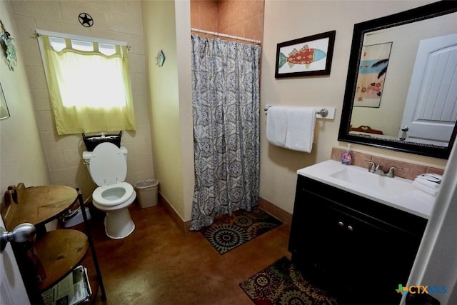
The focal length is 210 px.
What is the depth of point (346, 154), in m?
1.638
